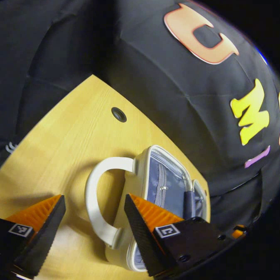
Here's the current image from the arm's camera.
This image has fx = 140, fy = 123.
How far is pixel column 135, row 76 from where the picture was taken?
around 15.7 inches
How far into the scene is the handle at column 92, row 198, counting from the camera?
around 4.5 inches
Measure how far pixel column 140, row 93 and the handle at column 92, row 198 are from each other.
around 16.5 inches
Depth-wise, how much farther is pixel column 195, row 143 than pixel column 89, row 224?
around 19.6 inches
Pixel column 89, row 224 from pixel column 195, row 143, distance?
around 24.3 inches
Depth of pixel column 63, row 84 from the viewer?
around 15.3 inches
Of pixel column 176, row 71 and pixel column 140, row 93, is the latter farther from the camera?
yes
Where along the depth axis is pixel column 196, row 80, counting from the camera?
around 16.0 inches
